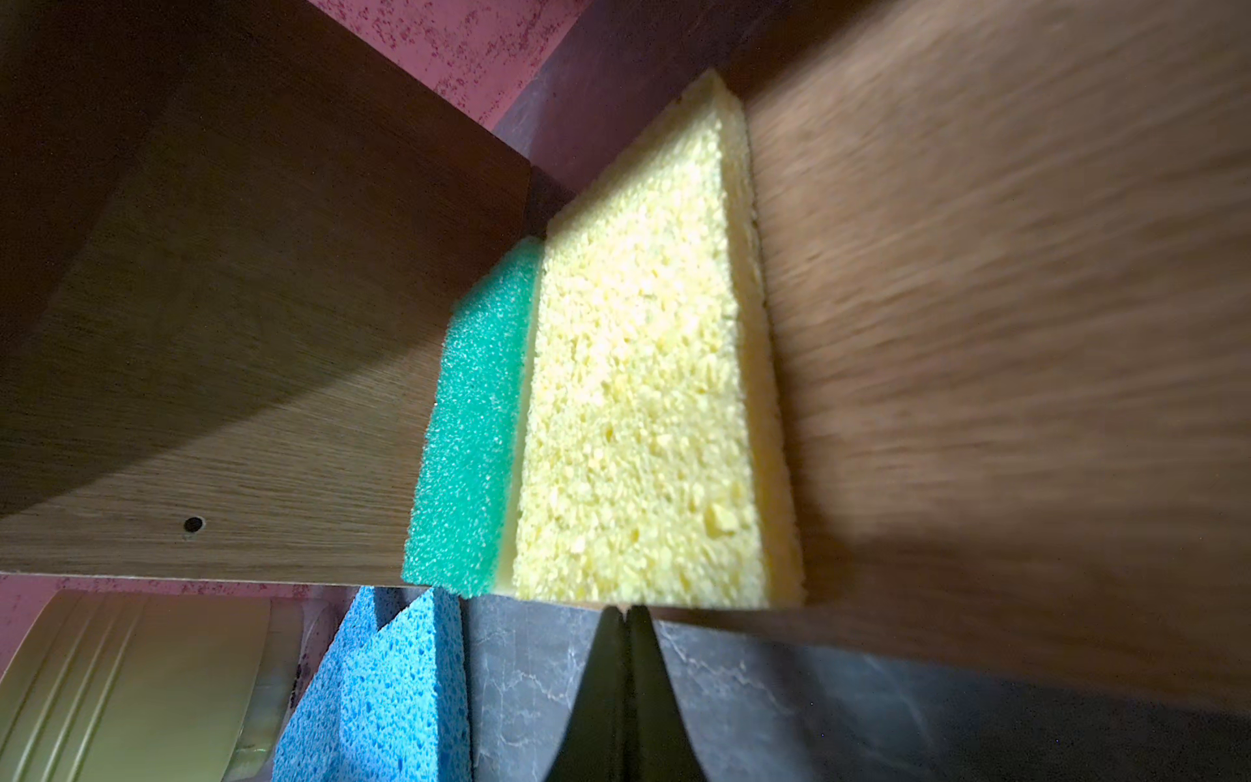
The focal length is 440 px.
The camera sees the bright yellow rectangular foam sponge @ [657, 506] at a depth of 0.090 metres.
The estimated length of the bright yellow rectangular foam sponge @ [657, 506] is 0.120 metres.
